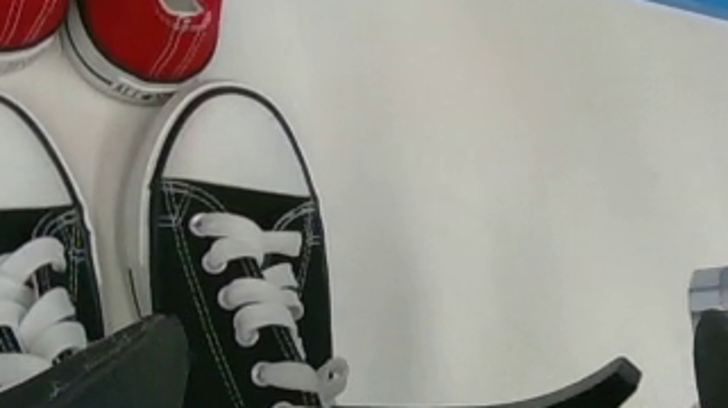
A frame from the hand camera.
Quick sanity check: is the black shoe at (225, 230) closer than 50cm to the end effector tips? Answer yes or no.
Yes

